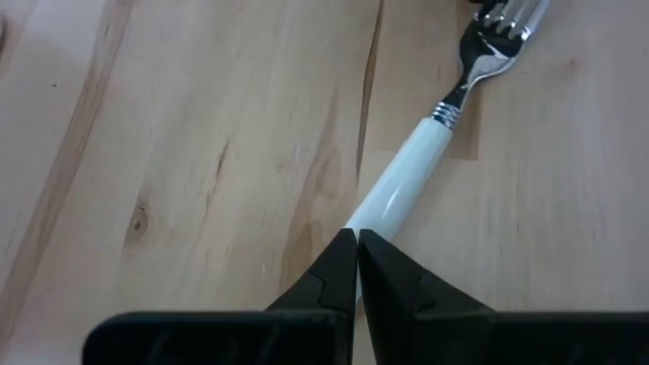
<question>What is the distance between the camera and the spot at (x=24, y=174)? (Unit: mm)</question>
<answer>About 139 mm.</answer>
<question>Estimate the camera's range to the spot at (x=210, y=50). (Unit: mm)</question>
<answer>About 148 mm.</answer>
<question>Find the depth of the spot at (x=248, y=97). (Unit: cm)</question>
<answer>About 13.9 cm.</answer>
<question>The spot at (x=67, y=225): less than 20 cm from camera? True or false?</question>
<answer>True.</answer>
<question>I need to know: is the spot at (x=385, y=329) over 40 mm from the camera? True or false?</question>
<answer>True.</answer>
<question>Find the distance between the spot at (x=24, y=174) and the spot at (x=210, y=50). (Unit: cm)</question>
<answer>About 9.6 cm.</answer>
